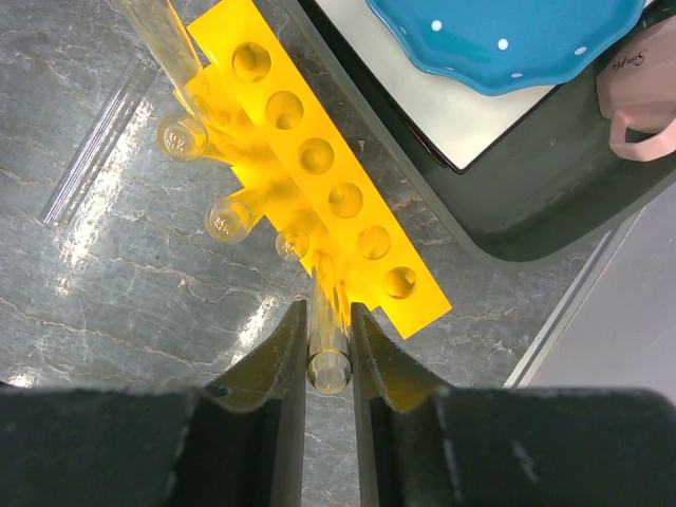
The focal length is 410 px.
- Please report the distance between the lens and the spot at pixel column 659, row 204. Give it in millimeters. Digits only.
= 398
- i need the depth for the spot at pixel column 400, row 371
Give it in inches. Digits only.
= 3.3
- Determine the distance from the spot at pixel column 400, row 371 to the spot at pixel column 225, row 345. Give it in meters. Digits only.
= 0.301
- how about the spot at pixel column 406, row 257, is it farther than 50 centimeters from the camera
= Nope.
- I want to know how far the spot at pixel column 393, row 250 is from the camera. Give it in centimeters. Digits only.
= 26.1
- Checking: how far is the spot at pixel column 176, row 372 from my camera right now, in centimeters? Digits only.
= 35.9
